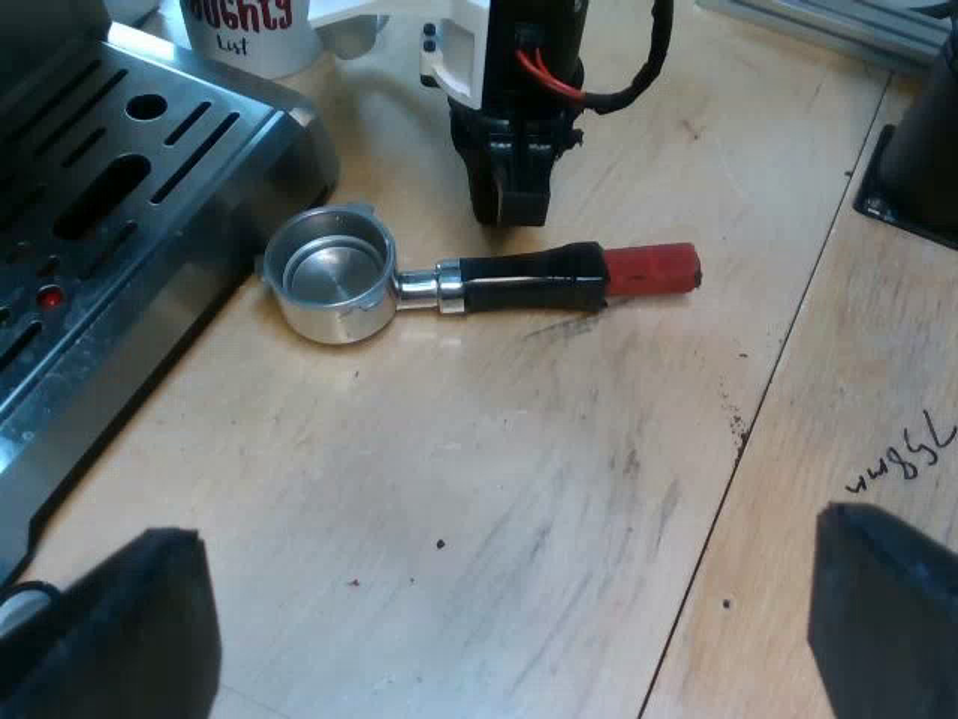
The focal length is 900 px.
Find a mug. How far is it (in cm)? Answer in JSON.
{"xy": [264, 38], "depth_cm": 50.6}
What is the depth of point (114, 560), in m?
0.104
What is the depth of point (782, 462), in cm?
41.4
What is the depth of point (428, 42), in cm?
39.1
